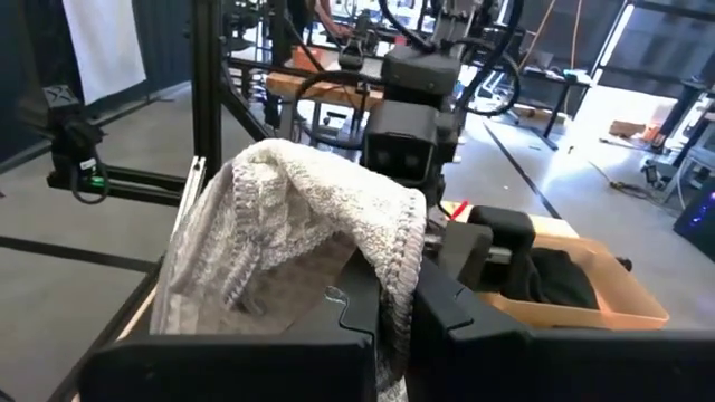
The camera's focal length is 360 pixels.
The estimated depth of point (x=468, y=184) from the camera is 3.11m.
distance from point (x=709, y=256) to point (x=665, y=80) is roughly 2.60m
From the lens, point (x=709, y=256) is about 2.70m away.
Looking through the camera, point (x=159, y=66) is about 3.79m away.
Point (x=530, y=61) has a depth from the camera of 4.31m.
Along the camera's viewing axis, point (x=276, y=213) is 0.12m out.
Point (x=530, y=61) and point (x=468, y=184) are 2.25m apart.
The vector from point (x=635, y=42) to point (x=276, y=213) has a length of 5.48m.
